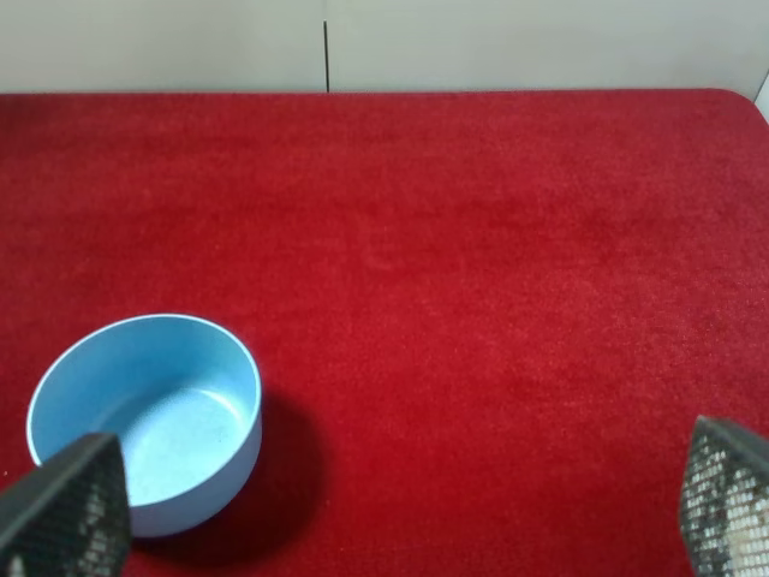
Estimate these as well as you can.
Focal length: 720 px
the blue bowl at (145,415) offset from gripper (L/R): Left by 14.1 centimeters
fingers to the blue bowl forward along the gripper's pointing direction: 26.7 centimeters
